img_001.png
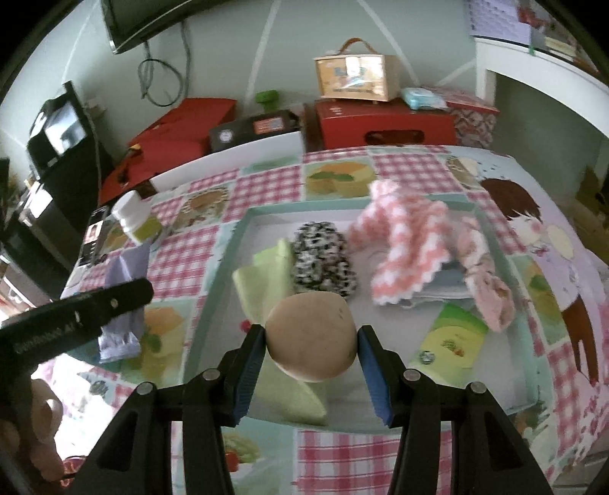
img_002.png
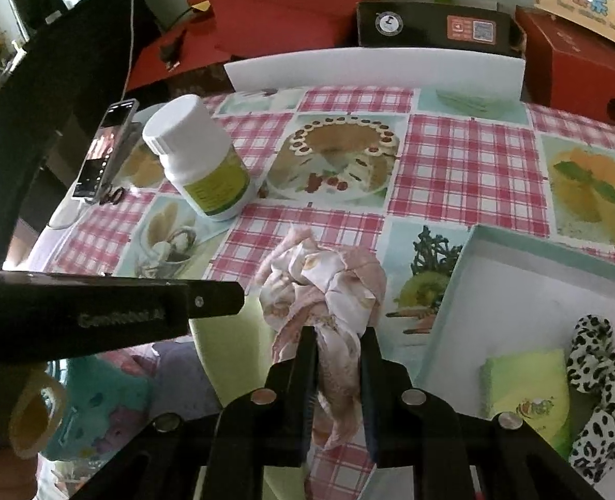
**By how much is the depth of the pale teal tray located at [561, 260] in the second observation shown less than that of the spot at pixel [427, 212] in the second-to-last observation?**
4.1 centimetres

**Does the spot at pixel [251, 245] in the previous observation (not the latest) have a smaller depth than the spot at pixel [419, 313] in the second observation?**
no

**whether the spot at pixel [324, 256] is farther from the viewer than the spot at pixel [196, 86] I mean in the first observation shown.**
no

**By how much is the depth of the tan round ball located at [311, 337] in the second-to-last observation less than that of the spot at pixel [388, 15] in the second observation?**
17.5 centimetres

